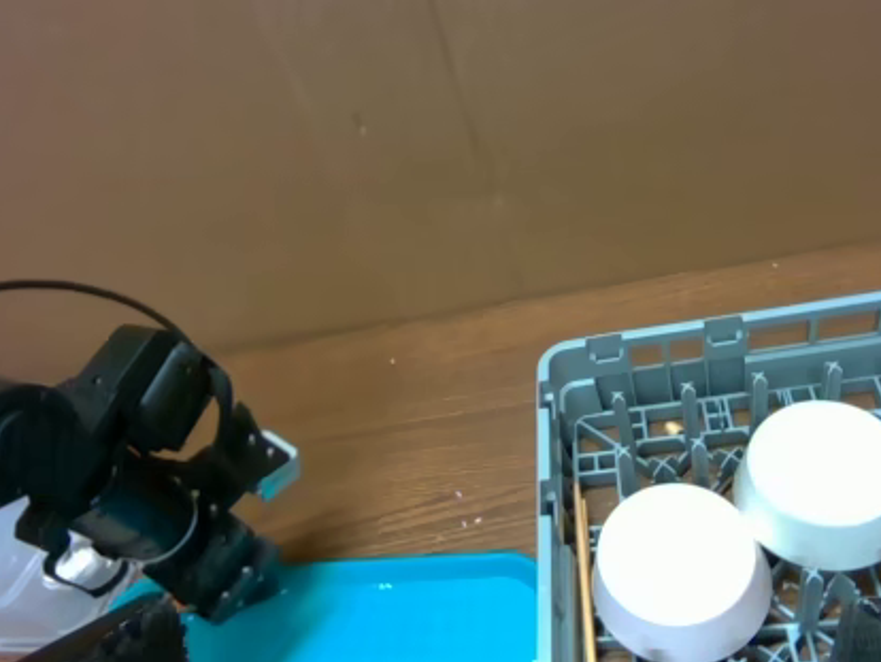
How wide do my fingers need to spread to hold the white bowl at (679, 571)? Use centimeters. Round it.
Around 11 centimeters, I'd say.

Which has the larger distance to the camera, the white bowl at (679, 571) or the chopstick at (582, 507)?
My answer is the chopstick.

